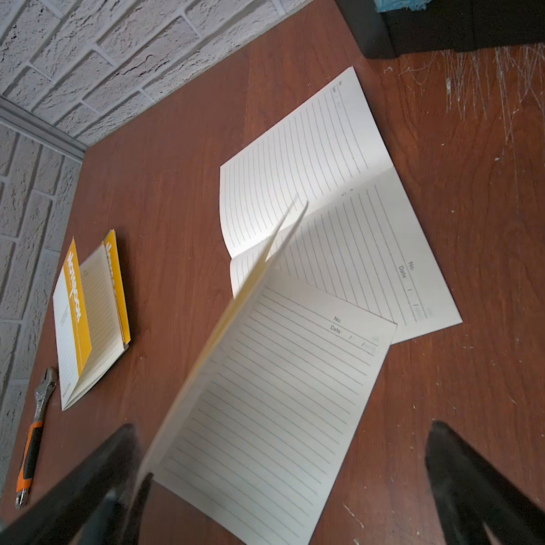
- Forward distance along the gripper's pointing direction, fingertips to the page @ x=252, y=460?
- About 118 mm.
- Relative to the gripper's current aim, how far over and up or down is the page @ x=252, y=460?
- Left by 34 mm, down by 189 mm.
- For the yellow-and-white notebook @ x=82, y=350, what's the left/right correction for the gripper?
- Left by 277 mm.
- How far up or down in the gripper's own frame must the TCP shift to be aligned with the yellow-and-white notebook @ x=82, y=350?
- Down by 187 mm.
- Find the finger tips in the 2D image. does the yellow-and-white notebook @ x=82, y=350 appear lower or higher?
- Higher.
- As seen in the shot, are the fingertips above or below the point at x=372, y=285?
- Below.
